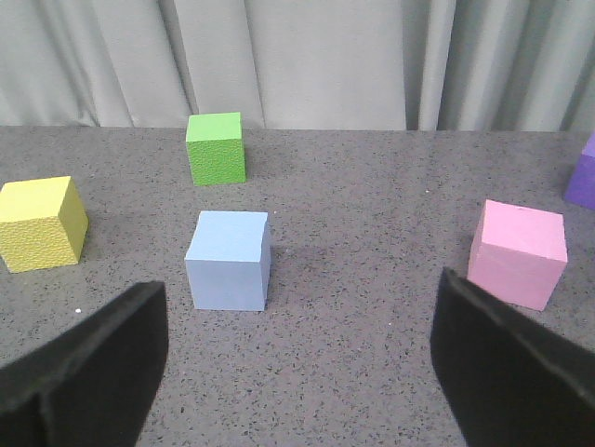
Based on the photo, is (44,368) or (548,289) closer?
(44,368)

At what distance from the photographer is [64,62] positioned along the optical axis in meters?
0.608

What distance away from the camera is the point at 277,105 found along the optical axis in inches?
24.77

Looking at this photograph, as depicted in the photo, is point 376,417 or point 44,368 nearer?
point 44,368

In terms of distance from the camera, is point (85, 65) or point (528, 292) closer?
point (528, 292)

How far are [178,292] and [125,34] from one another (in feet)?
1.114

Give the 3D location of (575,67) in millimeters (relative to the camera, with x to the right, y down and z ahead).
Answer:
(351, -171, 582)

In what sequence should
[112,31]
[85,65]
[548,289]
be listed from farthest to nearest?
[85,65] > [112,31] > [548,289]

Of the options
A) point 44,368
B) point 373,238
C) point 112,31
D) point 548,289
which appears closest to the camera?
point 44,368

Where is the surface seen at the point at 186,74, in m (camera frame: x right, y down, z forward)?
(-0.148, -0.169, 0.606)

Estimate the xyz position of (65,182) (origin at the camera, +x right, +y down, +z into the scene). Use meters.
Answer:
(-0.223, -0.020, 0.440)

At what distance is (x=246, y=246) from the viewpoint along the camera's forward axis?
365 mm

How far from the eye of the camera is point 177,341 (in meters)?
0.368

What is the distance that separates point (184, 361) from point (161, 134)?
0.368m

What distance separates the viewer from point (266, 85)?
0.614m

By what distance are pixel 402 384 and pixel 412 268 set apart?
0.119 meters

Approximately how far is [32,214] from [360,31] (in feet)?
1.340

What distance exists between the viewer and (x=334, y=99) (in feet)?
2.017

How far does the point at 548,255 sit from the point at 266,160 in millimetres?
335

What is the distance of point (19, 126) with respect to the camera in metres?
0.657

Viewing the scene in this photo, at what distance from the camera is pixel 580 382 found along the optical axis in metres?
0.066

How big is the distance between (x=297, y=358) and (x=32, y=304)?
237mm

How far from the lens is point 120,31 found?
1.829ft
